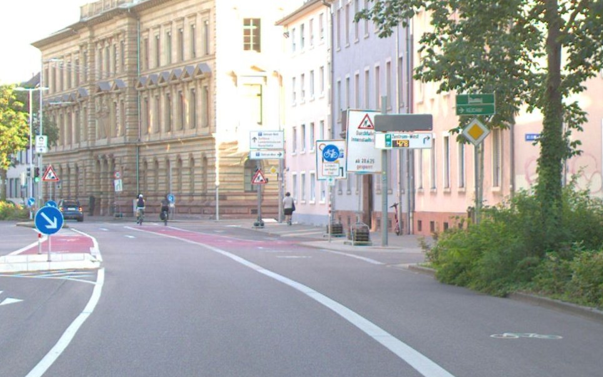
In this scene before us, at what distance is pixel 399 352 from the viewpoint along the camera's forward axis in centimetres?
2100

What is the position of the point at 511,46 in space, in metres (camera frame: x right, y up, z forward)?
(4.36, 2.93, 44.52)

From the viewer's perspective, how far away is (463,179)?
76.1m

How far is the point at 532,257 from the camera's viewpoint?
34658 mm

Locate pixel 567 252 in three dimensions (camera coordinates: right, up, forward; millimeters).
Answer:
(4344, -1039, 35089)

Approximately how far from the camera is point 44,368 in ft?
61.6

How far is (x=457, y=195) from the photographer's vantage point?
254 ft

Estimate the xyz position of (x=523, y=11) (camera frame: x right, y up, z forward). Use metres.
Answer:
(3.99, 3.15, 38.52)

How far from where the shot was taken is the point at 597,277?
30103 millimetres

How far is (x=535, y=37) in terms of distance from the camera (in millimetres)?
37392

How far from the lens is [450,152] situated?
78876 millimetres

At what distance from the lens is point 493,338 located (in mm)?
23693
